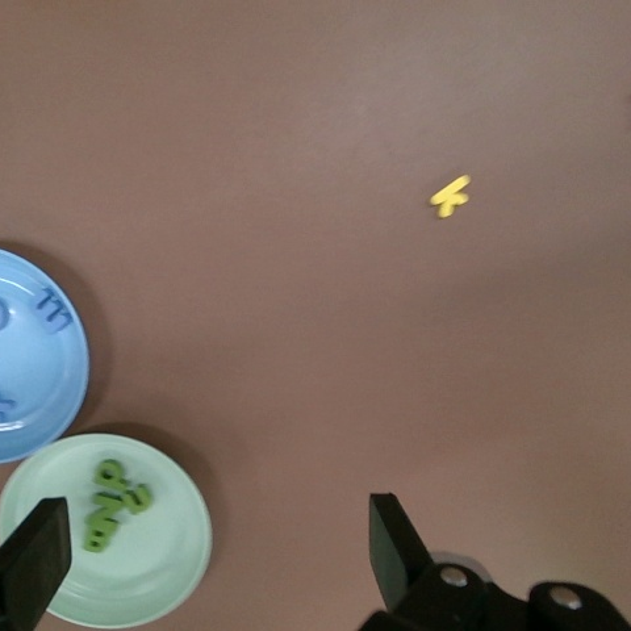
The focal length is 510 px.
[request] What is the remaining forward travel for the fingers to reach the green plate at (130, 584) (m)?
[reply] Around 0.311 m to go.
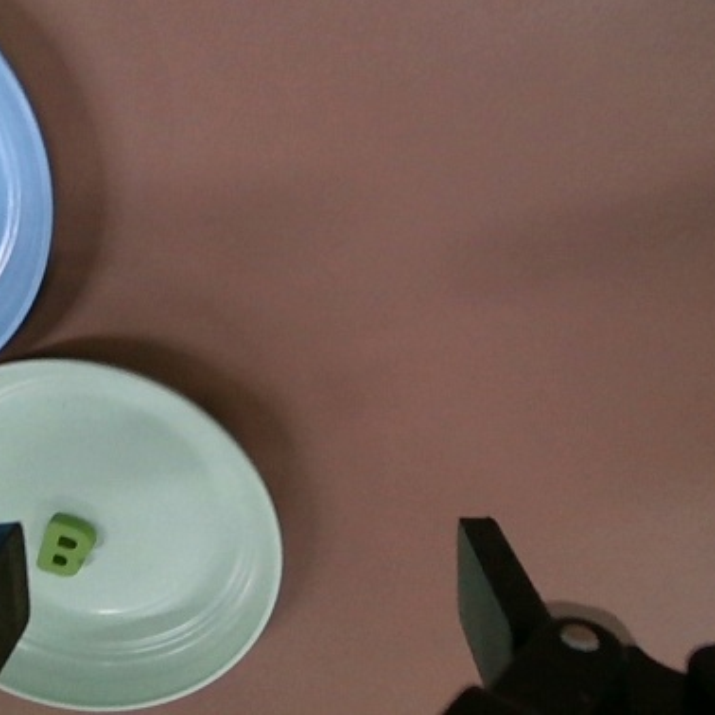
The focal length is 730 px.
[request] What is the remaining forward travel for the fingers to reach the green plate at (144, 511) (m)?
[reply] Around 0.191 m to go.
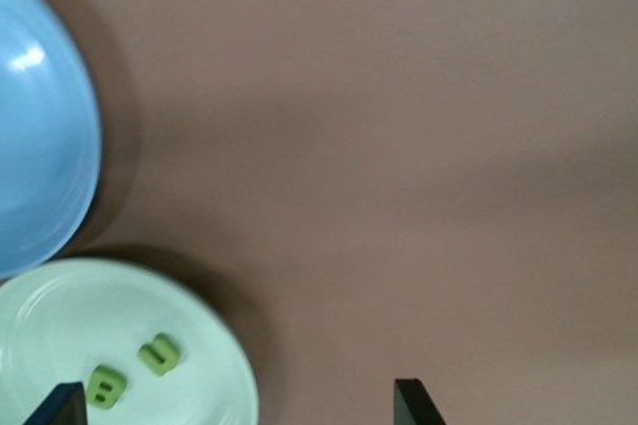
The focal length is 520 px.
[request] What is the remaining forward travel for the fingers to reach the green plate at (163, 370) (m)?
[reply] Around 0.175 m to go.
